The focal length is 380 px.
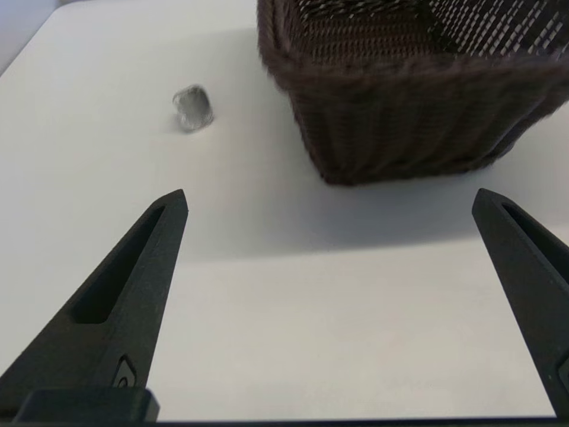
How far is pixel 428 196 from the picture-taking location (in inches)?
10.22

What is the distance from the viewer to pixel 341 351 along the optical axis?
200mm

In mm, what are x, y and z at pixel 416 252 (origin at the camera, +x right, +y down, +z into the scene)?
(82, 24, 232)

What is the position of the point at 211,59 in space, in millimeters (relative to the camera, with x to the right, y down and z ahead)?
(-78, -166, 418)

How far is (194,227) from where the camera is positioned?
0.878 feet

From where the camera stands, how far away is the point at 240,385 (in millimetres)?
196

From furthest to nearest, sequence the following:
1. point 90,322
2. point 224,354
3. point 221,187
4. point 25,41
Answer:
1. point 25,41
2. point 221,187
3. point 224,354
4. point 90,322

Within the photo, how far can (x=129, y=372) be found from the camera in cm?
7.7

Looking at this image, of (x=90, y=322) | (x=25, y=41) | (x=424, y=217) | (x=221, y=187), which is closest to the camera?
(x=90, y=322)

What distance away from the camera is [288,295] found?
225 mm

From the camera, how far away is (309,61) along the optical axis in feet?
0.600

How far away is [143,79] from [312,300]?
12.20 inches

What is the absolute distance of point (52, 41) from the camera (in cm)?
49.4

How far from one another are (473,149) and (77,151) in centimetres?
31.7

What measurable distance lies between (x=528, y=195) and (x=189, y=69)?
33.9 centimetres

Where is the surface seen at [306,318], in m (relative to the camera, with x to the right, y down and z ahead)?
(0.013, 0.059, 0.214)

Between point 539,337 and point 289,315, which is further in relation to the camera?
point 289,315

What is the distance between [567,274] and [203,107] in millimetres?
300

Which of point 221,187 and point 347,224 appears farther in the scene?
point 221,187

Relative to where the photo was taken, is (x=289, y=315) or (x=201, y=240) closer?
(x=289, y=315)

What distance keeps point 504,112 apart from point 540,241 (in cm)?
14.7

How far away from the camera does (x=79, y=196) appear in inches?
11.93
